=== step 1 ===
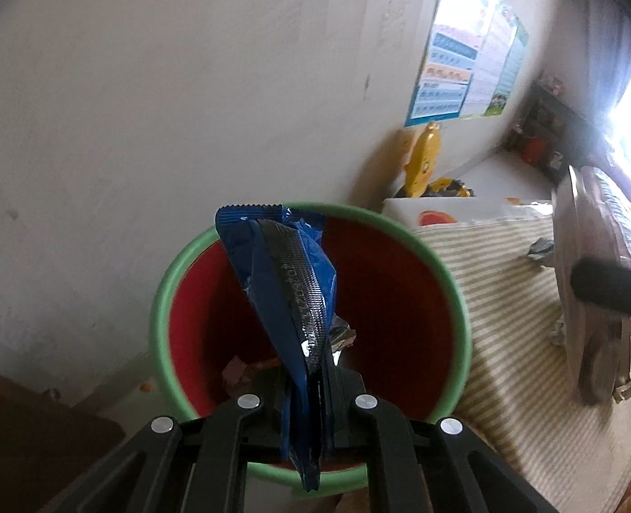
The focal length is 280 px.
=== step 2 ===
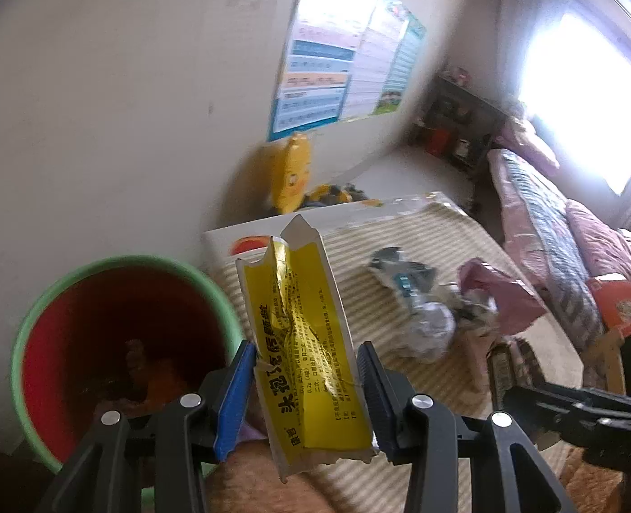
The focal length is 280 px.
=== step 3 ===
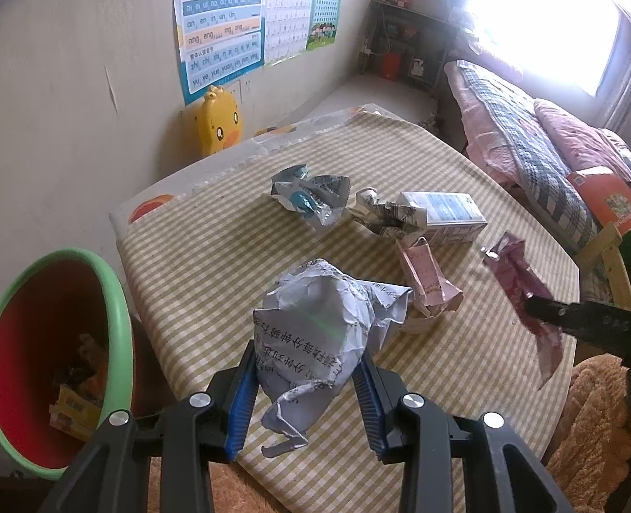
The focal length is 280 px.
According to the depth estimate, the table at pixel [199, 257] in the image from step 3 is 257 mm from the camera.
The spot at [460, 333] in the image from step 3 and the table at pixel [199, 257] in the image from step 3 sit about 271 mm from each other.
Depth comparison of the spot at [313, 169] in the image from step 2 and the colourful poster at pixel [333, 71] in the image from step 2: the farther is the spot at [313, 169] in the image from step 2.
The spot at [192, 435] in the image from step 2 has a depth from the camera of 59 mm.
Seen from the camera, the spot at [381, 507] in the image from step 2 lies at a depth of 158 mm.
